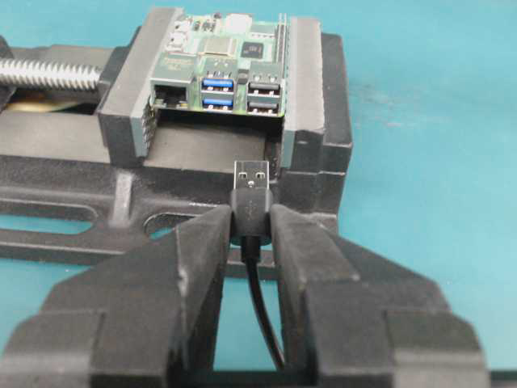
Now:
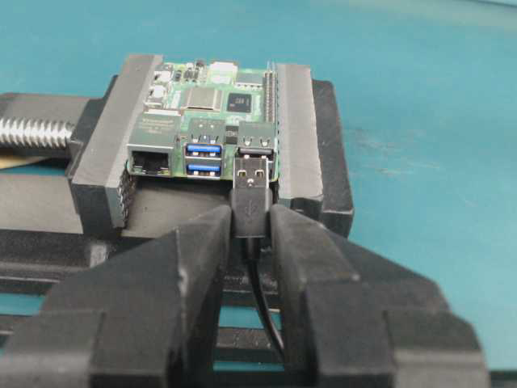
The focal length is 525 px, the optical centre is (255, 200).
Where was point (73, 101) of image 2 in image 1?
[100, 51]
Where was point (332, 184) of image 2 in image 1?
[334, 122]
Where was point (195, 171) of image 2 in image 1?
[210, 105]
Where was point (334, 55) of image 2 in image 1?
[347, 18]
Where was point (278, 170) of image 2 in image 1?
[284, 107]
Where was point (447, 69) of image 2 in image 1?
[456, 32]
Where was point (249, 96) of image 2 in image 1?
[261, 45]
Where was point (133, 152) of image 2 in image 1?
[155, 86]
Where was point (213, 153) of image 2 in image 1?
[226, 88]
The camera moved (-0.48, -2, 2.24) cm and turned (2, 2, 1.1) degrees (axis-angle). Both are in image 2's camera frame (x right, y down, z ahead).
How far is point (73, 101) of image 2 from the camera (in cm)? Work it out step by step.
Match in image 1: (100, 51)
Lens distortion: small
Corrected for the turn = (100, 51) rotated by (-2, -2, -1.1) degrees = (79, 72)
Disparity in y = 72 − 101 = -29 px
Pixels from centre = 72 − 200 = -128 px
Depth = (focal length × move down − pixels from centre × move ahead) / disparity = (525 × (-2) − (-128) × 2.24) / (-29) = (-1050 − (-286.72)) / (-29) = -763.28 / (-29) = 26.3 cm
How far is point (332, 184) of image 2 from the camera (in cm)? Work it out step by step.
Match in image 1: (334, 122)
Lens distortion: small
Corrected for the turn = (334, 122) rotated by (-2, -2, -1.1) degrees = (314, 140)
Disparity in y = 140 − 184 = -44 px
Pixels from centre = 140 − 200 = -60 px
Depth = (focal length × move down − pixels from centre × move ahead) / disparity = (525 × (-2) − (-60) × 2.24) / (-44) = (-1050 − (-134.4)) / (-44) = -915.6 / (-44) = 20.8 cm
